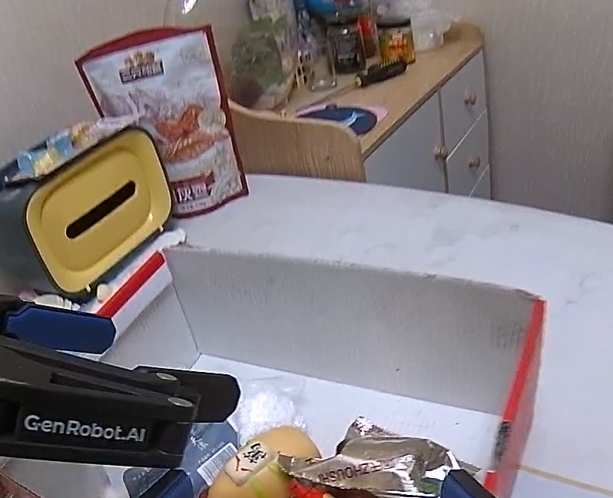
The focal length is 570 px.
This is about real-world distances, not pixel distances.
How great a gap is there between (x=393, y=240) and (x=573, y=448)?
0.941 ft

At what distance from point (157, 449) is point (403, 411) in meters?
0.267

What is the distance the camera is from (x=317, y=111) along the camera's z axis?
2.757 ft

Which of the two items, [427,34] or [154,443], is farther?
[427,34]

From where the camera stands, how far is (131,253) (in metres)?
0.633

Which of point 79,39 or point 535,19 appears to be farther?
point 535,19

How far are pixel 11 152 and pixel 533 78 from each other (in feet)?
3.150

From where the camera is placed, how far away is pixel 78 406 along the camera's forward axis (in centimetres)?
13.0

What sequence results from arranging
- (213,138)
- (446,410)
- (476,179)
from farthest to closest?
(476,179) > (213,138) > (446,410)

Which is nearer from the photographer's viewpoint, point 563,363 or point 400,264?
point 563,363

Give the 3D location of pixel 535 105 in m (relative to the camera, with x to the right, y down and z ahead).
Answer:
(0.470, -0.312, 1.112)

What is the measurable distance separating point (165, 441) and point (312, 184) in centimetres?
57.1

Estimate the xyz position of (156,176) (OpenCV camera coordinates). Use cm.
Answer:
(-16.7, -8.5, 63.0)

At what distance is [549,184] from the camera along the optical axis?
1188 millimetres

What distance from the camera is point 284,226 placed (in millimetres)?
633

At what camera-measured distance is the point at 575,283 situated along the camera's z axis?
46.4 cm

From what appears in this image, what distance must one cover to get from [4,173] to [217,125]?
249 millimetres

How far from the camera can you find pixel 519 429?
0.909 ft

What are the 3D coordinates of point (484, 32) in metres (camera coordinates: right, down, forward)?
(0.355, -0.454, 1.085)

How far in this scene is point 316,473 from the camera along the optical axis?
304mm

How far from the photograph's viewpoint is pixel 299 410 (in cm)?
40.3

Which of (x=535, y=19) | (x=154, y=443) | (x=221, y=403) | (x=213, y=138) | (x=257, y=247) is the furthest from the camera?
(x=535, y=19)

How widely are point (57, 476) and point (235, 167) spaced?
1.458 ft
